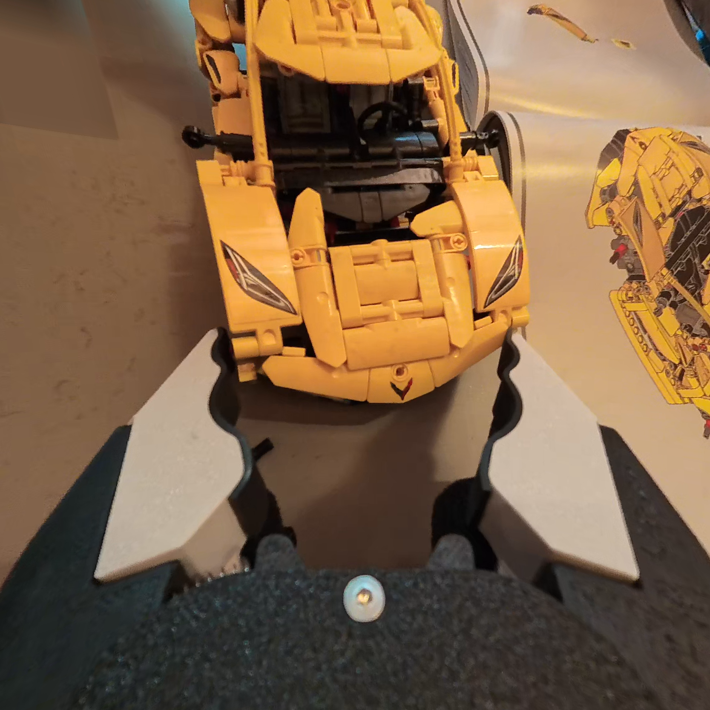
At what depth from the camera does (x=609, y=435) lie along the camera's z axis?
3.09 inches

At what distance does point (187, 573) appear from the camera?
6.1 centimetres

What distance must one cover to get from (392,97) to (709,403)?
218mm

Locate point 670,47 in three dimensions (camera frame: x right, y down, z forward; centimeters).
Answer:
(24.1, -23.4, 25.6)

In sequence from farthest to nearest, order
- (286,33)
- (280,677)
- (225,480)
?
1. (286,33)
2. (225,480)
3. (280,677)

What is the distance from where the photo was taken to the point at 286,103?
144 millimetres

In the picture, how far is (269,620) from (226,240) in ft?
0.358

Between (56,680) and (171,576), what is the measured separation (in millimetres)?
16

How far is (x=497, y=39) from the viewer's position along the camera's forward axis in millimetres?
230

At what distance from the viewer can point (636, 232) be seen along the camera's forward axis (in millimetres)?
174

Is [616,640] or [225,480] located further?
[225,480]

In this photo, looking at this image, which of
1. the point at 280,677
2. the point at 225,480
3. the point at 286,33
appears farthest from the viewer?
the point at 286,33

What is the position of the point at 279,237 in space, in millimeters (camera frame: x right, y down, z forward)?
(-26, -41, 122)

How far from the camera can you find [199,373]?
0.346 feet

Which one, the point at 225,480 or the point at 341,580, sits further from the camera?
the point at 225,480

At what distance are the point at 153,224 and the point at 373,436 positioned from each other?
5.75 inches

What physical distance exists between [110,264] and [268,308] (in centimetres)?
9.8

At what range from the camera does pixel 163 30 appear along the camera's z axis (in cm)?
21.2

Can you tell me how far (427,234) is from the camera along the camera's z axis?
0.133 metres

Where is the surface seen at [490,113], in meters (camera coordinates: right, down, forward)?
(0.074, -0.129, 0.184)

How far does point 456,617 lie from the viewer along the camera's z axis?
0.152ft

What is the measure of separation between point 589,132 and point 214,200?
18.8 centimetres

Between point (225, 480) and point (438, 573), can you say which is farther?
point (225, 480)
